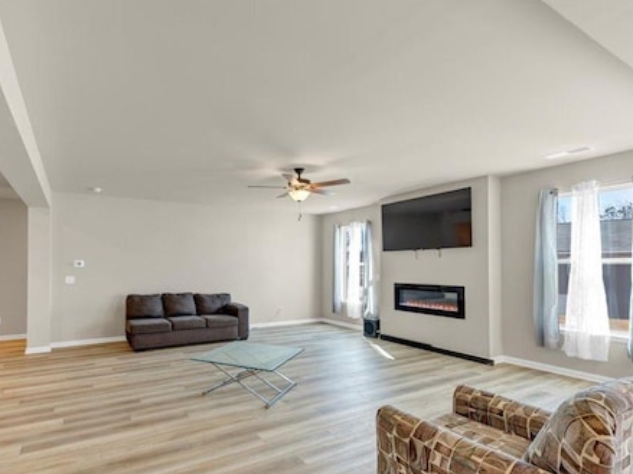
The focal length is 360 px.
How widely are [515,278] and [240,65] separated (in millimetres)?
4800

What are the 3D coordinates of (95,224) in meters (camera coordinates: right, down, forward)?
(-3.95, -0.23, 5.88)

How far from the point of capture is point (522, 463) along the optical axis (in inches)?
59.3

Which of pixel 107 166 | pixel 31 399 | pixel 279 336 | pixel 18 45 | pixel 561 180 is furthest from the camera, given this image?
pixel 279 336

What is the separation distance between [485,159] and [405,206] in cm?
198

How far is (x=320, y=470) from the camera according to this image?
2.37 meters

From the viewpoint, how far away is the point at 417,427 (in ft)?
5.81

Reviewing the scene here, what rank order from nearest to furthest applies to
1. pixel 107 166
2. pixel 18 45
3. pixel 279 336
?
pixel 18 45
pixel 107 166
pixel 279 336

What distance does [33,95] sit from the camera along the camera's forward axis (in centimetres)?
241

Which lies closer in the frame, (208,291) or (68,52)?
(68,52)

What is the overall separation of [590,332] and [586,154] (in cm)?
203

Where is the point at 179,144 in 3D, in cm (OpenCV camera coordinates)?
(-145, -96, 363)

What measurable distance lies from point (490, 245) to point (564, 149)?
1.56 m

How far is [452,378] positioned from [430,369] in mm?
385

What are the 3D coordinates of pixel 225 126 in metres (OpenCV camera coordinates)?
(-0.84, -0.99, 3.21)

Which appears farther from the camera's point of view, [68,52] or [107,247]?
[107,247]

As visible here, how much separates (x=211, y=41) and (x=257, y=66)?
366mm

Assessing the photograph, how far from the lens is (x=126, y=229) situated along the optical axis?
618 cm

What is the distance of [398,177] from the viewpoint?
5.46m

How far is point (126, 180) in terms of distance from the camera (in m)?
5.00

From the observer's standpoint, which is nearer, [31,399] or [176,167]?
[31,399]

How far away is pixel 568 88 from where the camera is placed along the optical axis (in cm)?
291

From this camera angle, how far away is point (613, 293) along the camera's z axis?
15.3 ft
